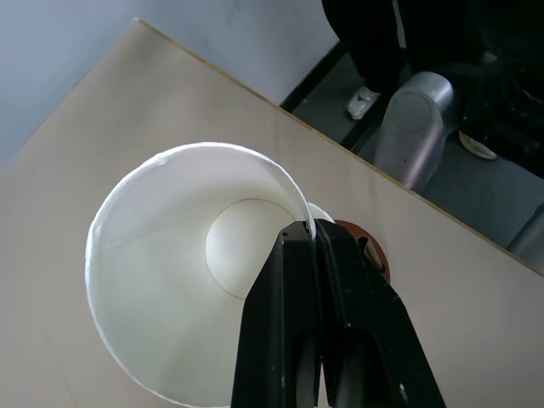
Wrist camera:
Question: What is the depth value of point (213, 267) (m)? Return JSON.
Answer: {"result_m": 0.162}

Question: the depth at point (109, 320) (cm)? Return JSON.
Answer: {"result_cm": 9.8}

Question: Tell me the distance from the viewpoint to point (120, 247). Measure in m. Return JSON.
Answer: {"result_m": 0.108}

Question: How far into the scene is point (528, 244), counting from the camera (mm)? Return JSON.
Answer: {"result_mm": 412}

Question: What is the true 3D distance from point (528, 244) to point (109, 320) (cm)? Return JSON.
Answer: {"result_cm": 48.4}

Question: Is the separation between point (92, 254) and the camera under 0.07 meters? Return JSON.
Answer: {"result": false}

